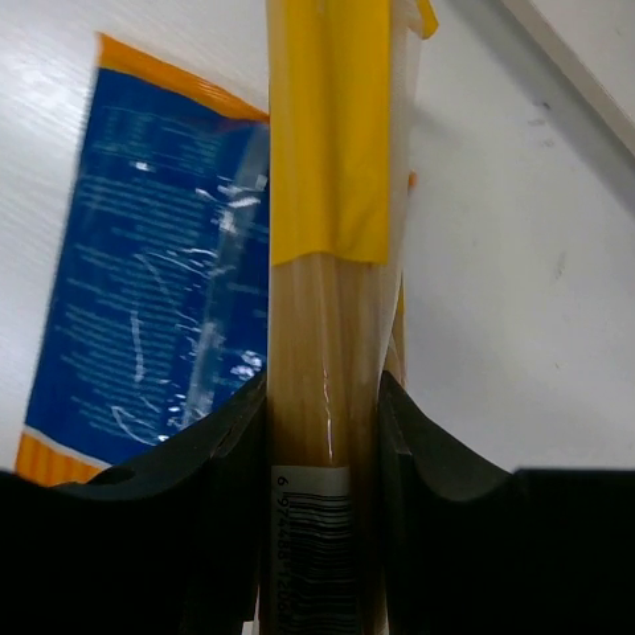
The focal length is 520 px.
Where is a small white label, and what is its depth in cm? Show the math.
Position in the image: (312, 554)
Edge pixels: (271, 550), (353, 550)
Span in pixels = 353 − 271 = 82 px
Actual span ≈ 1.7 cm
Depth = focal length × actual span ÷ span in pixels = 520 × 1.7 ÷ 82 = 10.8 cm
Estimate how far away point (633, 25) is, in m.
0.24
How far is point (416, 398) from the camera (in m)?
0.32
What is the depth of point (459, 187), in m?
0.31
